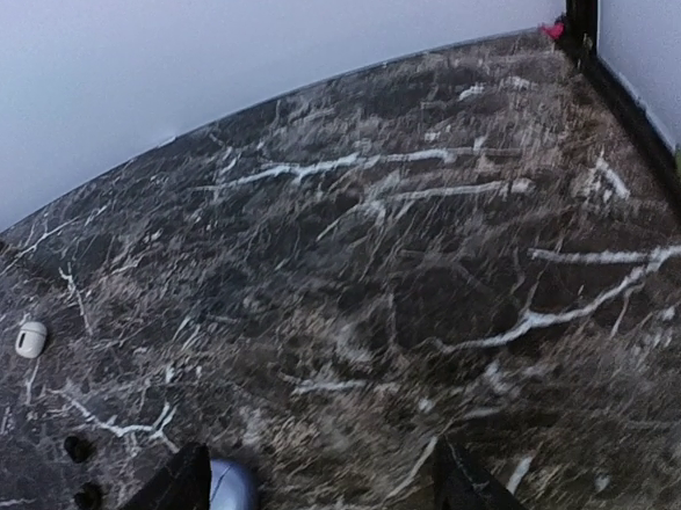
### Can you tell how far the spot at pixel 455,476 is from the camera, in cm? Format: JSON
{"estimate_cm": 7.9}

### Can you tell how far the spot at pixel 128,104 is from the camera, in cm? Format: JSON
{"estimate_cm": 47.0}

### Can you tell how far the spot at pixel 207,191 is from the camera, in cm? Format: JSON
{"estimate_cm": 39.2}

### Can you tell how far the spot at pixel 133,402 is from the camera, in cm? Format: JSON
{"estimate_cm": 28.2}

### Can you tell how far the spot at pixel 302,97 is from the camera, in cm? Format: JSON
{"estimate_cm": 42.6}

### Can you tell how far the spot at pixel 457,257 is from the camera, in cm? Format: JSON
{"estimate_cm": 25.6}

